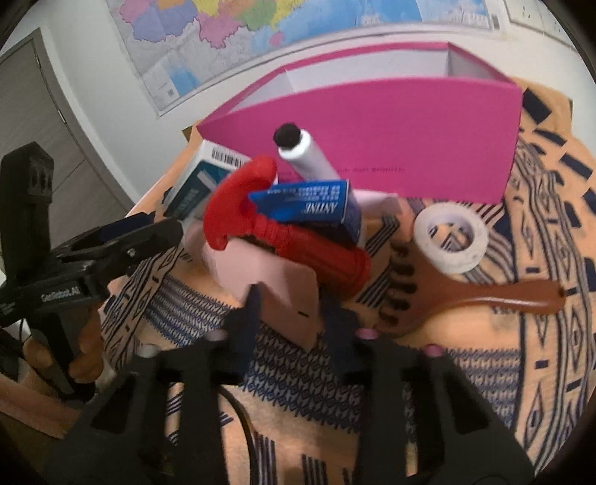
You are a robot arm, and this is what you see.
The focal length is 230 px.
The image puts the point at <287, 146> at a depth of 13.5 centimetres.
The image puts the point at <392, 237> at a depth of 16.1 centimetres.
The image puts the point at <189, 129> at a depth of 57.1 centimetres.
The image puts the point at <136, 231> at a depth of 11.5 centimetres.
